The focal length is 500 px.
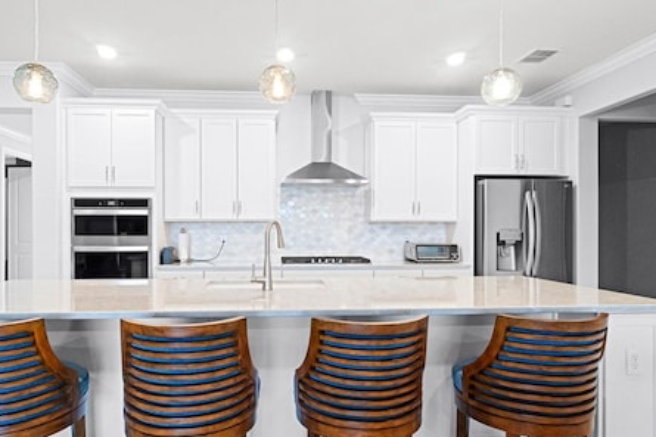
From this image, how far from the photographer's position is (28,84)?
232 centimetres

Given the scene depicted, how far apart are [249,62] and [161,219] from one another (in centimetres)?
167

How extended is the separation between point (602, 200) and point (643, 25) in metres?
2.45

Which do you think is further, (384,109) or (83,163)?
(384,109)

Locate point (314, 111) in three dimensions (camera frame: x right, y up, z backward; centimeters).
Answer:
(-15, 112, -524)

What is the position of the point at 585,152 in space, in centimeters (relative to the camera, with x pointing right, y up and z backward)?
(246, 63, -496)

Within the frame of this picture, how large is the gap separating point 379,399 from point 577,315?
1.10m

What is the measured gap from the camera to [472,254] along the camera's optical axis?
4918 mm

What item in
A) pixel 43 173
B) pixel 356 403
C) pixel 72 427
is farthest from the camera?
pixel 43 173

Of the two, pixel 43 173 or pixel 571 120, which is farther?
pixel 571 120

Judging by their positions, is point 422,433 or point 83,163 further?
point 83,163

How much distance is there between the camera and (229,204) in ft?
15.9

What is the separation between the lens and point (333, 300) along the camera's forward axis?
83.3 inches

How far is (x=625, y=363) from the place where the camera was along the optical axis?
2.25m

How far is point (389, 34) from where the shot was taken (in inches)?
147

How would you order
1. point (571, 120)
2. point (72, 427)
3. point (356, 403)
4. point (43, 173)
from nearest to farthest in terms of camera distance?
point (356, 403) → point (72, 427) → point (43, 173) → point (571, 120)

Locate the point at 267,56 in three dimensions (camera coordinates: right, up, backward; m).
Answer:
(-0.51, 1.33, -4.12)

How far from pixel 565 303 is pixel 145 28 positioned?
10.4 ft

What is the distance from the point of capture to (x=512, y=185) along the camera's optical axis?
482 cm

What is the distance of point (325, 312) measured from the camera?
1.89m

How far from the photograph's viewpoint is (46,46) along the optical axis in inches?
149

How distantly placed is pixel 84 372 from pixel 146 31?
257cm

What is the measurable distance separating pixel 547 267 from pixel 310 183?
2.39 m
